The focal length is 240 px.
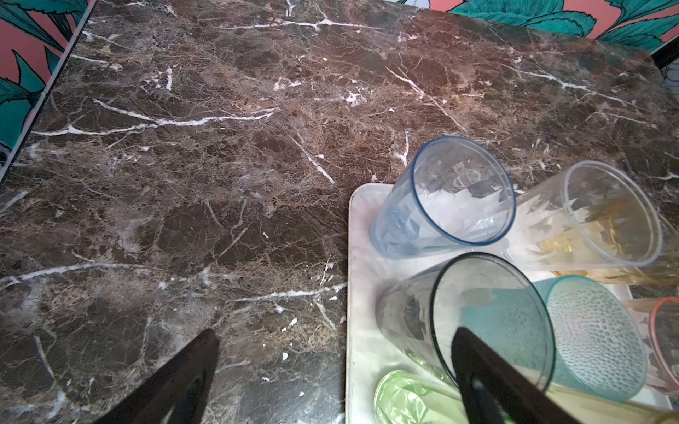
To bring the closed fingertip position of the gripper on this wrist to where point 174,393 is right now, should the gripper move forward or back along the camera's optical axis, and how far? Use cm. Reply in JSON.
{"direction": "back", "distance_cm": 2.4}

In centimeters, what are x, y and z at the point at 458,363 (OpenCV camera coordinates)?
(4.8, 5.6, 9.1)

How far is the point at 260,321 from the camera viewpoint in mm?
255

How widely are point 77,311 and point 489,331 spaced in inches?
14.79

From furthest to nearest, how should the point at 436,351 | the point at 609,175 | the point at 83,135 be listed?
the point at 83,135 → the point at 609,175 → the point at 436,351

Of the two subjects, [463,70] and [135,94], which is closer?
[135,94]

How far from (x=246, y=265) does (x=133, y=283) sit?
0.368 ft

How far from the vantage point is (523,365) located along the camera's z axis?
0.500ft

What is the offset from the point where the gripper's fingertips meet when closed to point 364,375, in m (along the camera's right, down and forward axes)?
(0.034, 0.116, 0.155)

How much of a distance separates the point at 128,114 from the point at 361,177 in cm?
31.6

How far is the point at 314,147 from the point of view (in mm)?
336

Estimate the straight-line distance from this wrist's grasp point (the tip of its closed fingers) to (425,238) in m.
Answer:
0.114

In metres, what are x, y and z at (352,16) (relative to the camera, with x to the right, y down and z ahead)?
(0.037, -0.324, 0.441)

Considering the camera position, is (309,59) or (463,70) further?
(463,70)

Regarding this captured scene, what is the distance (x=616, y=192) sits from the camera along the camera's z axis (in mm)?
212

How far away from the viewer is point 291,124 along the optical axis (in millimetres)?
344

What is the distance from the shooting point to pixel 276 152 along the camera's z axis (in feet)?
1.066

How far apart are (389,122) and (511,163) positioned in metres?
0.205

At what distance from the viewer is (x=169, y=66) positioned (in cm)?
34.6

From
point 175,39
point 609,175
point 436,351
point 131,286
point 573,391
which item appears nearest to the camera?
point 436,351

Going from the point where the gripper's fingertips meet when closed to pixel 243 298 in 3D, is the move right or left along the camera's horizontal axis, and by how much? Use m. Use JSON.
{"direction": "left", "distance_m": 0.096}

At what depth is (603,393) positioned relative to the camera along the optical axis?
0.164 metres

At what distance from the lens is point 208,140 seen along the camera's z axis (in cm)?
31.6

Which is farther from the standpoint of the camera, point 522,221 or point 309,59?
point 309,59

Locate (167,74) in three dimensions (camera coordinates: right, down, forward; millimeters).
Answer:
(-236, -174, 341)

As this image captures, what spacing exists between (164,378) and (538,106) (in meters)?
0.597

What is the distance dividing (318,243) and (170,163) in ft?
0.679
